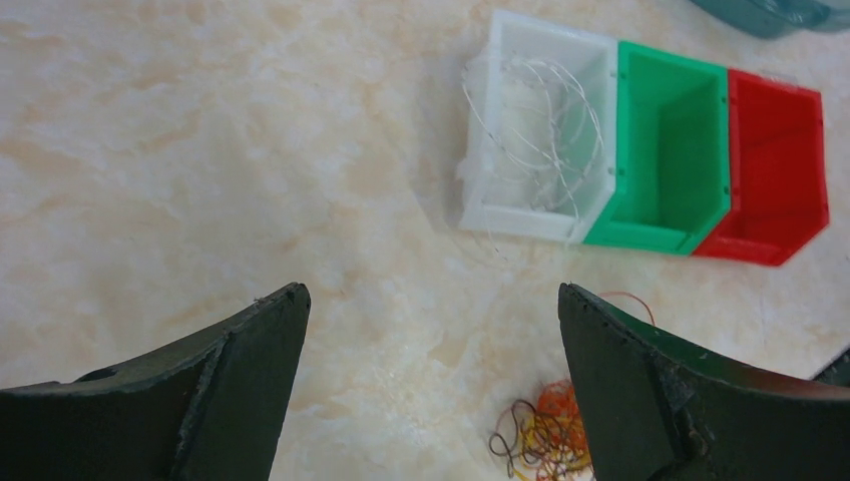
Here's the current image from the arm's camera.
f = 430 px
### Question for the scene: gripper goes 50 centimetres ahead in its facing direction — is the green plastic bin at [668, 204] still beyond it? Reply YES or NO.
NO

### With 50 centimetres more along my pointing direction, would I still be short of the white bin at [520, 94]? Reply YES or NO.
NO

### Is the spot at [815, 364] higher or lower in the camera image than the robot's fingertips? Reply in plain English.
The spot at [815, 364] is lower in the camera image.

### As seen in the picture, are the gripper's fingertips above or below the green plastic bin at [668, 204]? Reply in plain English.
In the picture, the gripper's fingertips are below the green plastic bin at [668, 204].

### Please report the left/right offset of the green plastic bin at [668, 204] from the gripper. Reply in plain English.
Close to 24.8 centimetres to the right.

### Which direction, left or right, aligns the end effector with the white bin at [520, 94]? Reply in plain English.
Right, judging by the image.

